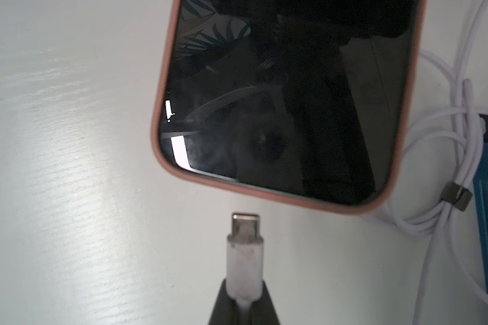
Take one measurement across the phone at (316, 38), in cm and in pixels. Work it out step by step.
Actual size ≈ 7.2 cm
Edges: (172, 15), (415, 55)
Size in pixels = √((415 - 172)² + (55 - 15)²) = 246 px
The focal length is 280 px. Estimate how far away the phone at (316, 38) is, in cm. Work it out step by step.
Distance from the camera = focal length · actual size / size in pixels = 280 · 7.2 / 246 = 8.2 cm
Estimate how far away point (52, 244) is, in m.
0.165
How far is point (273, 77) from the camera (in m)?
0.081
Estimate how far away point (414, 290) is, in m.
0.197
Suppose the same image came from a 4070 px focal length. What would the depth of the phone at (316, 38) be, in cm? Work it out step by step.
Distance from the camera = focal length · actual size / size in pixels = 4070 · 7.2 / 246 = 119.1 cm
